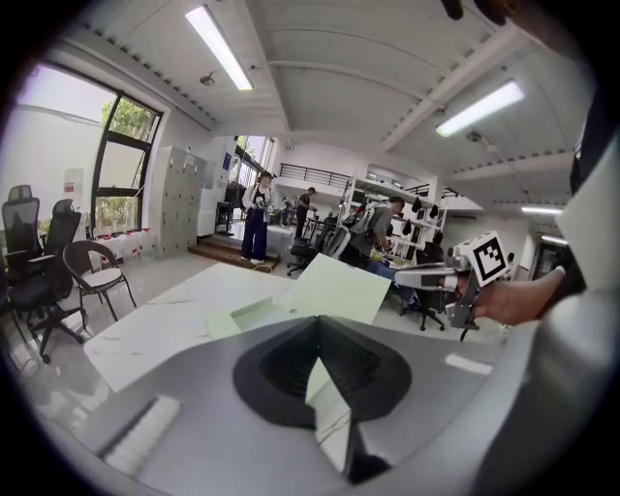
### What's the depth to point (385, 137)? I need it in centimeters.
224.7 cm

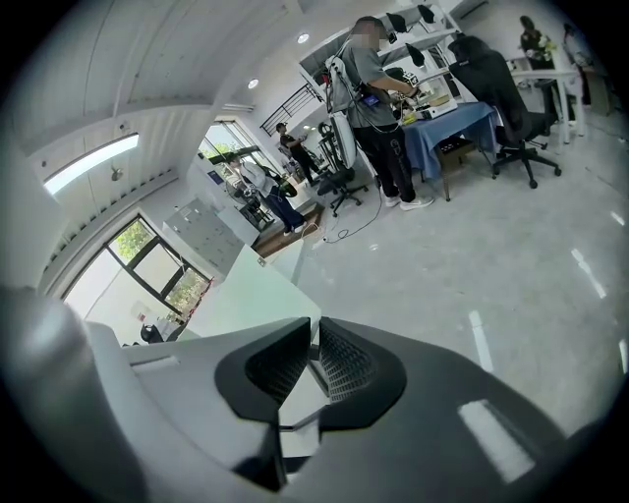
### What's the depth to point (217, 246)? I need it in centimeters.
263.2 cm

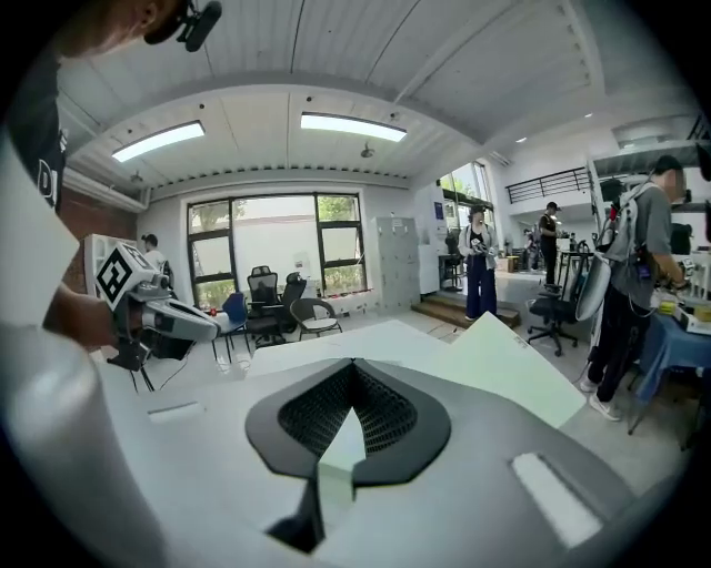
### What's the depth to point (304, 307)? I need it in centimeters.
202.4 cm

